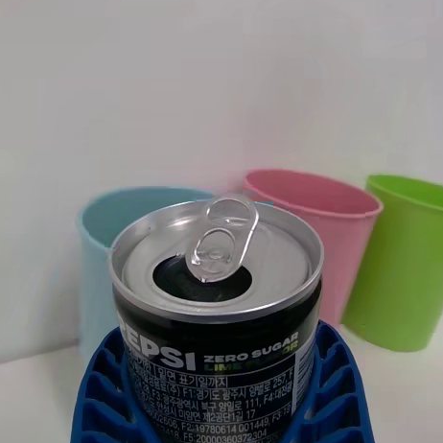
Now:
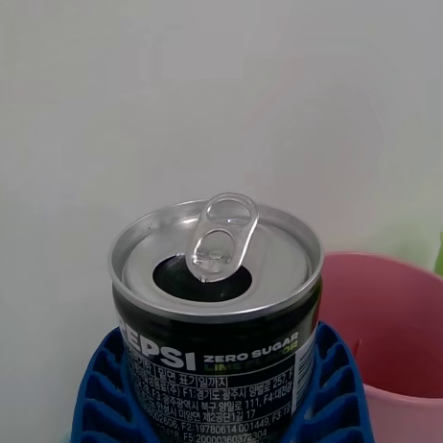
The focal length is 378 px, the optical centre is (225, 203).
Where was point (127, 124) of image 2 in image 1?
[171, 33]
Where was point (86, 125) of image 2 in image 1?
[149, 28]
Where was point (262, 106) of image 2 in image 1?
[250, 44]
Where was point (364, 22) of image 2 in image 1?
[319, 7]
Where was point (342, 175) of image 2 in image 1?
[300, 108]
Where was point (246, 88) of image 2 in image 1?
[242, 30]
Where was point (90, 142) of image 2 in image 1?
[150, 39]
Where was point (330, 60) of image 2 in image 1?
[295, 26]
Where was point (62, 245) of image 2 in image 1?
[124, 97]
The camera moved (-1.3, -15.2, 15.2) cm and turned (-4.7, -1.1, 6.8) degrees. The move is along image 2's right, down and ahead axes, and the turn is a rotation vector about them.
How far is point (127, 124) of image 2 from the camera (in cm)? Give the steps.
Match in image 1: (171, 33)
Lens distortion: small
Corrected for the turn = (171, 33) rotated by (4.7, 1.1, -6.8) degrees = (154, 2)
Shift in y = 2 - 124 = -122 px
Pixels from centre = 2 - 203 = -201 px
Depth = (focal length · move down - pixels from centre · move ahead) / shift = (378 · (-15.2) - (-201) · 15.2) / (-122) = (-5745.6 - (-3055.2)) / (-122) = -2690.4 / (-122) = 22.1 cm
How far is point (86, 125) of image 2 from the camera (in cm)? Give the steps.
Match in image 1: (149, 28)
Lens distortion: small
Corrected for the turn = (149, 28) rotated by (4.7, 1.1, -6.8) degrees = (131, 0)
Shift in y = 0 - 125 = -125 px
Pixels from centre = 0 - 203 = -203 px
Depth = (focal length · move down - pixels from centre · move ahead) / shift = (378 · (-15.2) - (-203) · 15.2) / (-125) = (-5745.6 - (-3085.6)) / (-125) = -2660 / (-125) = 21.3 cm
